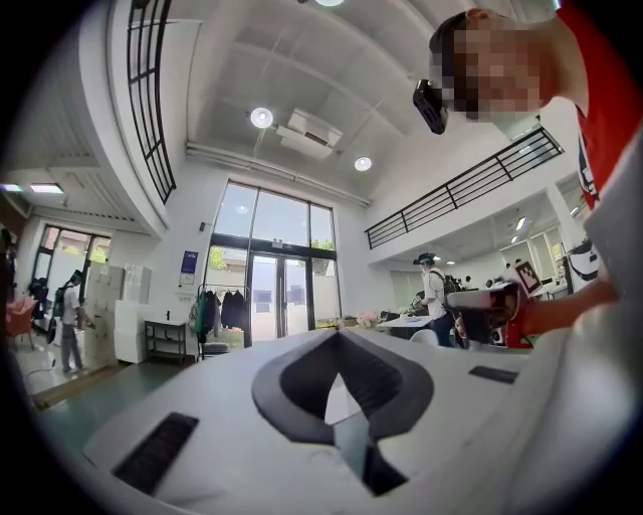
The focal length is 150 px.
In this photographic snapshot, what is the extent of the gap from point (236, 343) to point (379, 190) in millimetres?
5876

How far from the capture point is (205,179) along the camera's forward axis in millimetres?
2767

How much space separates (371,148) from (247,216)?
4172 millimetres

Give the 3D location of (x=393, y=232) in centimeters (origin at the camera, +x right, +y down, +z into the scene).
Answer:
(189.7, -61.6, 419.9)

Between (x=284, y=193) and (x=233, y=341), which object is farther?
(x=284, y=193)

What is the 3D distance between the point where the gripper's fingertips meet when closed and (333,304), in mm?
4033

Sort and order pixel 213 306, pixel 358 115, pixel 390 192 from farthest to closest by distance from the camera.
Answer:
pixel 390 192 → pixel 358 115 → pixel 213 306

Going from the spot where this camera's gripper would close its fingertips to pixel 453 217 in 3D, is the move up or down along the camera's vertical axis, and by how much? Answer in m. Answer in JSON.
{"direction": "up", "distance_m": 0.849}

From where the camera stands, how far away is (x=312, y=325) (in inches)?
135.80

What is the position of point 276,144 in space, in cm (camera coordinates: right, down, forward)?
(-145.5, -310.2, 361.7)

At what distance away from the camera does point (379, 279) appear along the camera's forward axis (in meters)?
4.824

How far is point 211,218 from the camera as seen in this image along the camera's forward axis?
2701 mm

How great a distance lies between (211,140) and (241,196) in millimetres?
1876

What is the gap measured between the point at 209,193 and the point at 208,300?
2.321 m

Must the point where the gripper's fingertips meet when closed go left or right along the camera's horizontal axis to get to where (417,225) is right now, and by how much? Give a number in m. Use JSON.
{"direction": "right", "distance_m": 2.343}

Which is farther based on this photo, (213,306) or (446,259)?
(446,259)

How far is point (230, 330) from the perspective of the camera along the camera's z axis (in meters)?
2.602

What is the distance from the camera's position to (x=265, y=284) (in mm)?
3255

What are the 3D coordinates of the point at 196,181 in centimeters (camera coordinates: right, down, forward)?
(-301.6, -165.8, 262.1)

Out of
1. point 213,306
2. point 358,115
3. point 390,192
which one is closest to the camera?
point 213,306

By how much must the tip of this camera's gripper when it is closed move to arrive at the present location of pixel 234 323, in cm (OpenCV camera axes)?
(-176.7, 125.4, 232.7)

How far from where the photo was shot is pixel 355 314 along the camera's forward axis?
12.822 feet

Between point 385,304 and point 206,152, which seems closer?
point 206,152

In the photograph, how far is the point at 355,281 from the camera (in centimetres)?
426.2

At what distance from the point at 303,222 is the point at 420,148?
13.386ft

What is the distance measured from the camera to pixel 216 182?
2924 mm

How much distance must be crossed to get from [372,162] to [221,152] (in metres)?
4.479
